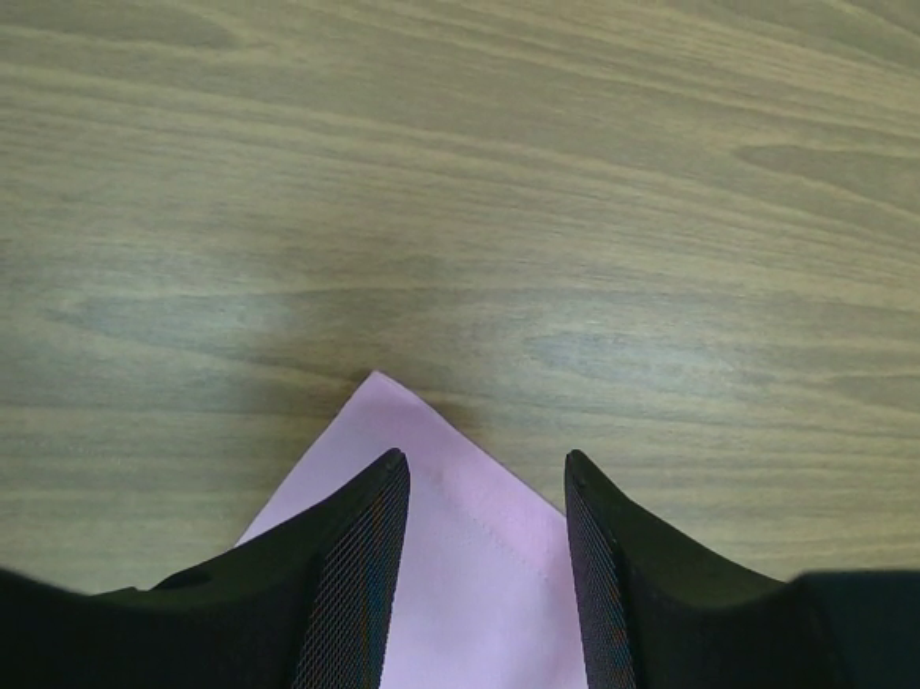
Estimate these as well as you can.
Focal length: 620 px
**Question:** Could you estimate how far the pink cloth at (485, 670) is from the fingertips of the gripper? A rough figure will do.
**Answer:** 0.09 m in a straight line.

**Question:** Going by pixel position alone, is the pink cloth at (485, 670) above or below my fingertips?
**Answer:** In the picture, the pink cloth at (485, 670) is below the fingertips.

